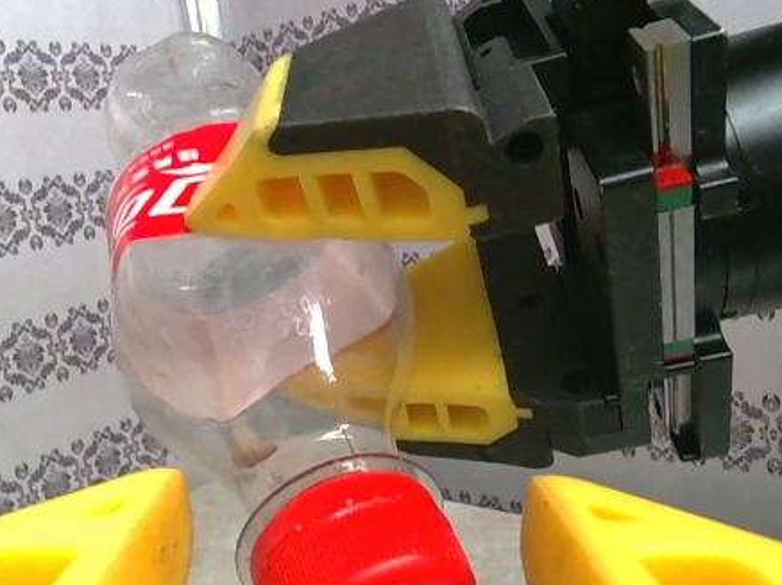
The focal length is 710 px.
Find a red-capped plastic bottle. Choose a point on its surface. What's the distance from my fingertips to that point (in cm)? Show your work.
Where the fingertips would meet: at (357, 508), depth ≈ 9.4 cm
Red-capped plastic bottle: at (262, 353), depth ≈ 12.0 cm
Forward = object depth - fingertip depth = 12.0 - 9.4 = 2.6 cm
Right of the fingertips ≈ -1.6 cm
Down from the fingertips ≈ -1.7 cm
Total distance = sqrt(forward^2 + right^2 + down^2) = sqrt(2.6^2 + (-1.6)^2 + (-1.7)^2) = 3.5 cm
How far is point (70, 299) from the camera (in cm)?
71.2
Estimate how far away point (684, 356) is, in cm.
13.3
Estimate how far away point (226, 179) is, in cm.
12.9
